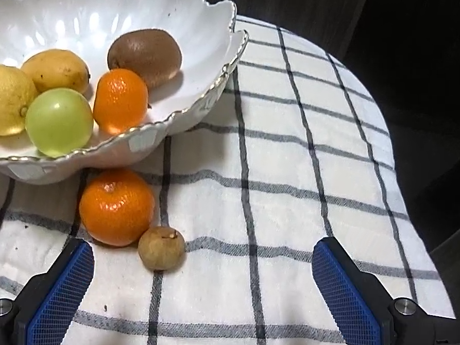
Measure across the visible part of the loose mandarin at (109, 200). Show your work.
Real size ≈ 4.4 cm
Edge pixels: (89, 182), (144, 232)
Apparent size = sqrt((144 - 89)^2 + (232 - 182)^2) = 74 px
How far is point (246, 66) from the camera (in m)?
0.328
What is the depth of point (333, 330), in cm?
16.0
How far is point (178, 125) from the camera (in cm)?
19.2
